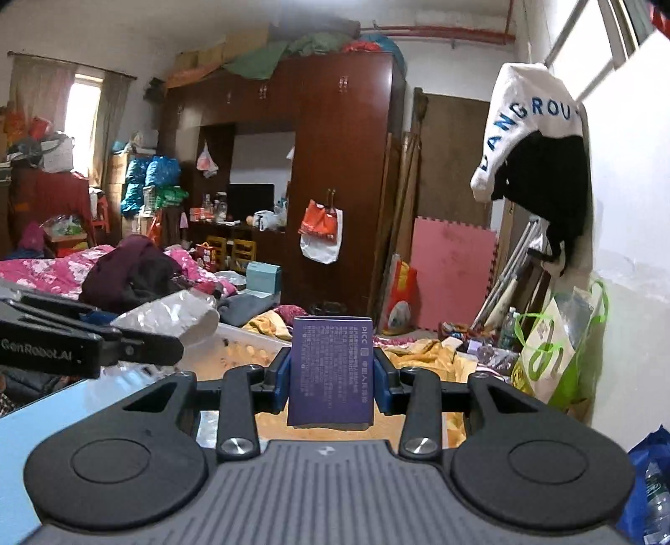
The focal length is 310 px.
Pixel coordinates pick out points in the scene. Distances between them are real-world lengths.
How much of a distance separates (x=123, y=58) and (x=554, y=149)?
13.924 feet

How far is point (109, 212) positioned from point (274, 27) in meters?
2.67

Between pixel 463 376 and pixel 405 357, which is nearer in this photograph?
pixel 463 376

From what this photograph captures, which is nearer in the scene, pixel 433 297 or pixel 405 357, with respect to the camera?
pixel 405 357

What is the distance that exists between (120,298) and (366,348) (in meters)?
1.16

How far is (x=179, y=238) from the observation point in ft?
9.40

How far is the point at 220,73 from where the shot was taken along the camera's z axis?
2534 millimetres

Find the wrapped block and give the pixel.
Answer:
(168,314)

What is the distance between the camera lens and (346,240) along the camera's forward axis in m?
2.36

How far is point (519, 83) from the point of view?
0.82 meters

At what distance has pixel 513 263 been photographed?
151.7cm

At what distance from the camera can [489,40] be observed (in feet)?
6.30

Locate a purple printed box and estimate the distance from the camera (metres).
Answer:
(330, 373), 0.115 metres

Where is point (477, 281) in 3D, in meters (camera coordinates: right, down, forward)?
(1.214, 0.010, 2.413)

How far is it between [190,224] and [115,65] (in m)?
2.33

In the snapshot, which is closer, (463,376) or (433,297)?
(463,376)

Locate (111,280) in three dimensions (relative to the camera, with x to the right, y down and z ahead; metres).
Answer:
(-0.860, 0.000, 1.007)

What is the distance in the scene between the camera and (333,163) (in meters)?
2.29

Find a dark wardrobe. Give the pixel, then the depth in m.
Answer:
(336, 167), 2.294 m

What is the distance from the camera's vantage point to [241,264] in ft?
8.89
